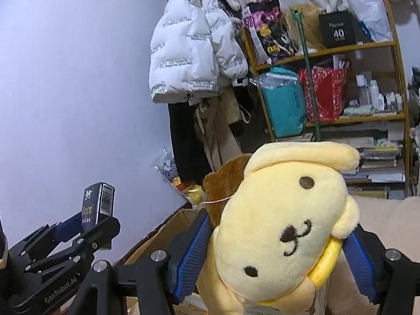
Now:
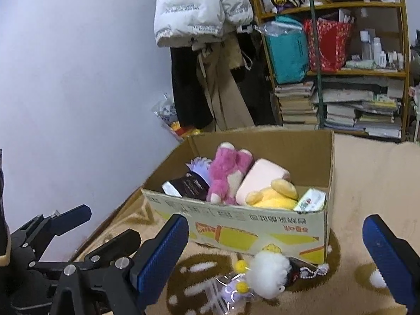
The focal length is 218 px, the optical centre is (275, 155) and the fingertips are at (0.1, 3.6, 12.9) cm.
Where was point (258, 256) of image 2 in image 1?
out of view
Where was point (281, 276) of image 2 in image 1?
out of view
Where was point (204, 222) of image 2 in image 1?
[194, 304]
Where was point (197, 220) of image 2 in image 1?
[189, 298]
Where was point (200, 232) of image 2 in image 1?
[193, 310]
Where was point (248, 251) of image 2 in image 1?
out of view
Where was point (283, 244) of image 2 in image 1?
out of view
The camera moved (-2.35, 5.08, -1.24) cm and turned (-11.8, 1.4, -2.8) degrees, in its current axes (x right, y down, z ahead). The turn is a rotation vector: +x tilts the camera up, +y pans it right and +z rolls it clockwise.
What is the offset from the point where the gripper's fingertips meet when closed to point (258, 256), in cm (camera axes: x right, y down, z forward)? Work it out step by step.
Match in image 1: out of view, so can't triangulate
Depth ≈ 23.2 cm
Right of the camera ≈ -2.0 cm
Down from the camera ≈ 11.7 cm
Offset = (right, down, depth) - fingertips = (-2.0, 11.7, 23.2) - (0.1, 3.6, 12.9) = (-2.1, 8.1, 10.3) cm
Would the fingertips close on that exact spot? no
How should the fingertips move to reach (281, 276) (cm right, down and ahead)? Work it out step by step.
Match in image 1: out of view, so can't triangulate
Depth ≈ 21.3 cm
Right of the camera ≈ 0.6 cm
Down from the camera ≈ 13.4 cm
Offset = (right, down, depth) - fingertips = (0.6, 13.4, 21.3) - (0.1, 3.6, 12.9) = (0.5, 9.8, 8.4) cm
Would the fingertips close on that exact spot? no
